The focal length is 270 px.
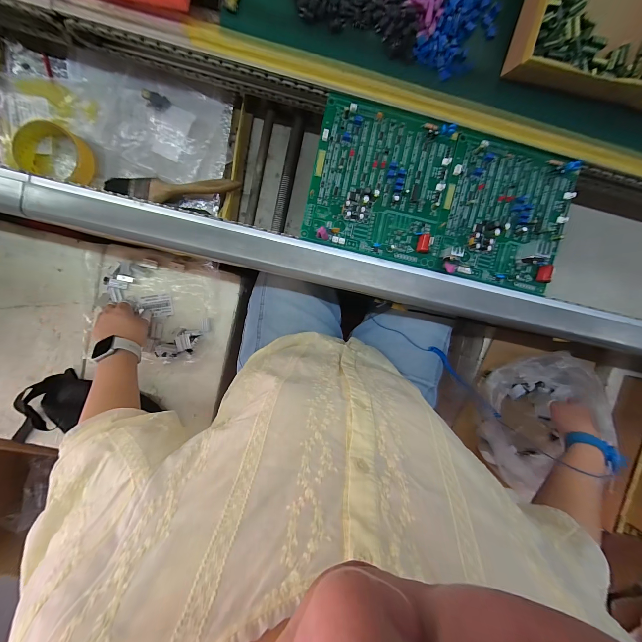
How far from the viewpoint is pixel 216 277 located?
569mm

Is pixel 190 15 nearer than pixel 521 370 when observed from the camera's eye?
Yes

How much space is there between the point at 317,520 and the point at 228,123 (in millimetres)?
524

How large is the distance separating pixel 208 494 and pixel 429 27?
550 mm

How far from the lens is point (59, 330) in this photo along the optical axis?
1.876ft

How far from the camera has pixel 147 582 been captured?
0.164m

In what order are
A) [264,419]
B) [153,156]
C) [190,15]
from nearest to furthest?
[264,419] < [190,15] < [153,156]

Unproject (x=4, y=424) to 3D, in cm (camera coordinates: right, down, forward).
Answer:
(-67.5, 22.2, 58.3)

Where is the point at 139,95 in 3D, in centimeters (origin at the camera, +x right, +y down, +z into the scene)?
(-27.2, -33.8, 41.5)

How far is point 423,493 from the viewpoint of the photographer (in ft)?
0.723

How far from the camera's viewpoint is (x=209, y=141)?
416 mm

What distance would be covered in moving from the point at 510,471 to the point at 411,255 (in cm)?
49.4

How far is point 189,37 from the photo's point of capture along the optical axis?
0.331 m

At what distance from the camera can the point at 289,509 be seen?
0.199 meters

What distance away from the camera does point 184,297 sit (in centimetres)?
58.0

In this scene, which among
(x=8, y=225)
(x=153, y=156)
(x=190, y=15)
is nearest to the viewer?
(x=190, y=15)

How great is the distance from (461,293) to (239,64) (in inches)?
16.13

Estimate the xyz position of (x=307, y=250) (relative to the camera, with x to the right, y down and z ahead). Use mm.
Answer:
(-17, -91, 359)

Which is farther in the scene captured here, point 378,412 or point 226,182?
point 226,182

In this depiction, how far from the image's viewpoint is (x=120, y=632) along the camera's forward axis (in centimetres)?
14.6

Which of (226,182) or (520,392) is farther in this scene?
(520,392)

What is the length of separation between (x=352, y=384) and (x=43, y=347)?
64.4cm

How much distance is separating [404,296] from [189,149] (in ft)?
1.274
